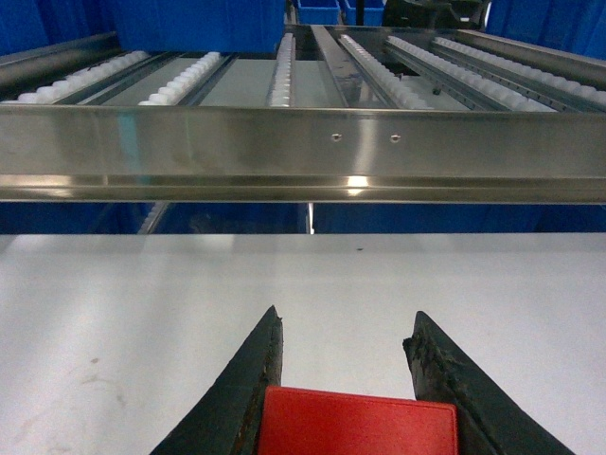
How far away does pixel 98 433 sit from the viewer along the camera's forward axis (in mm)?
303

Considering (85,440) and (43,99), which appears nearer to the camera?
(85,440)

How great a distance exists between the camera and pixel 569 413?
1.079 ft

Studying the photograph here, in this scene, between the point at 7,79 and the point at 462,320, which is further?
the point at 7,79

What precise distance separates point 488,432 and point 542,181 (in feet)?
1.377

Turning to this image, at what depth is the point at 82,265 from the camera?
442mm

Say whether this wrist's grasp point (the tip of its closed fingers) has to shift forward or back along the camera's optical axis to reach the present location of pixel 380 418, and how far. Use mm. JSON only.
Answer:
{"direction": "back", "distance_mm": 35}

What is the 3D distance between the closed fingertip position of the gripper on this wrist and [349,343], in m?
0.286

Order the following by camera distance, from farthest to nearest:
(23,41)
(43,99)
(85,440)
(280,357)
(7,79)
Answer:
(23,41), (7,79), (43,99), (85,440), (280,357)

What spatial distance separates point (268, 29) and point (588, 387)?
0.784 m

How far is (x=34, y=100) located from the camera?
39.1 centimetres

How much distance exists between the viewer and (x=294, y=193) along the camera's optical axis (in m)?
0.405

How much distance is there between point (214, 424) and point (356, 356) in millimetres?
318

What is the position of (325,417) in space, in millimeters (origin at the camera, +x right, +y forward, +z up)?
(2, 66, -32)

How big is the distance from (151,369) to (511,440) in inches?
13.84

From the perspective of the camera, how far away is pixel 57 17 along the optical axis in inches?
26.01

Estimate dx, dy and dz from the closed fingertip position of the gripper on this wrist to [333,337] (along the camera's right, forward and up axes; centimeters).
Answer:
(1.3, 27.6, -8.0)

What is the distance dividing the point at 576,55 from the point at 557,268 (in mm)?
530

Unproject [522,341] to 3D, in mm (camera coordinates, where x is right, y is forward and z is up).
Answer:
(214, 383, -109)

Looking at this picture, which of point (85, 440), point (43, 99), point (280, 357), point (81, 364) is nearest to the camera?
point (280, 357)

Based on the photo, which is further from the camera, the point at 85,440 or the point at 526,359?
the point at 526,359

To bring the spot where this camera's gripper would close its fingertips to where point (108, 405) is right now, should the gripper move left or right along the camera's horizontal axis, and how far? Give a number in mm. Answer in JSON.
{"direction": "left", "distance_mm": 184}

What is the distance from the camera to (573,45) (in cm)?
78.0

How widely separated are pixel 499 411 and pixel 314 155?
13.07 inches

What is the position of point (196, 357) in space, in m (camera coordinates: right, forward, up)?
(-0.110, 0.358, -0.117)

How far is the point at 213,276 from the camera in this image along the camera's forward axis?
1.425 ft

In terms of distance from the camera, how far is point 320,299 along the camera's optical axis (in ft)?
1.357
